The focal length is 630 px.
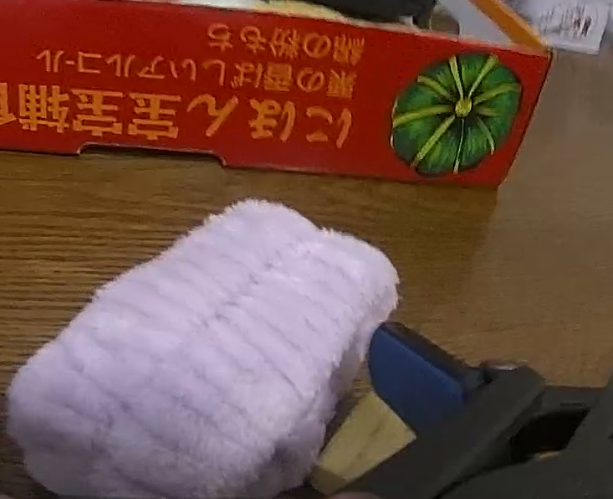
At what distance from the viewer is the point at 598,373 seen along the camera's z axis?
0.208 metres

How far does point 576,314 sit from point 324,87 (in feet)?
0.439

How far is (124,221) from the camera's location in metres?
0.219

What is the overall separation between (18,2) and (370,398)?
17.4cm

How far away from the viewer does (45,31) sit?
0.657ft

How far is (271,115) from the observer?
0.790 ft

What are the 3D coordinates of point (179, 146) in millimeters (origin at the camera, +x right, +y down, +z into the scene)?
(-51, -41, 245)

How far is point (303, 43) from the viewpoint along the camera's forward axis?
0.724 ft

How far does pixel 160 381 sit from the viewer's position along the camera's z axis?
0.117 metres

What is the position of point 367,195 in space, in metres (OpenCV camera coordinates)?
(0.026, -0.022, 0.263)

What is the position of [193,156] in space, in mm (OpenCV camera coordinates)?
(-47, -39, 258)

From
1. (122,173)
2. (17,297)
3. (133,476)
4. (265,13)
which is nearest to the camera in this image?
(133,476)

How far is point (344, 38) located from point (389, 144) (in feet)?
0.174

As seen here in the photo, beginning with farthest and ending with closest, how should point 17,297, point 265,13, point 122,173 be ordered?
point 122,173
point 265,13
point 17,297

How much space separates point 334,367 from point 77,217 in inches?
4.85

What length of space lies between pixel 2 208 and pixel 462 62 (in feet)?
0.612

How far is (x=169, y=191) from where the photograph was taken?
23.8 cm

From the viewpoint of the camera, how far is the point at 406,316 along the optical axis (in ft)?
0.697

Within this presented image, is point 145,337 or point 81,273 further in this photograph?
point 81,273

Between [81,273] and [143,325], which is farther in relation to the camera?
[81,273]

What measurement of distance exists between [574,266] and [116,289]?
0.198 metres

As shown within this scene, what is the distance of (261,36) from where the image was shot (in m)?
0.216

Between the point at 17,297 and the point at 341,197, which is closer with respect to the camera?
the point at 17,297
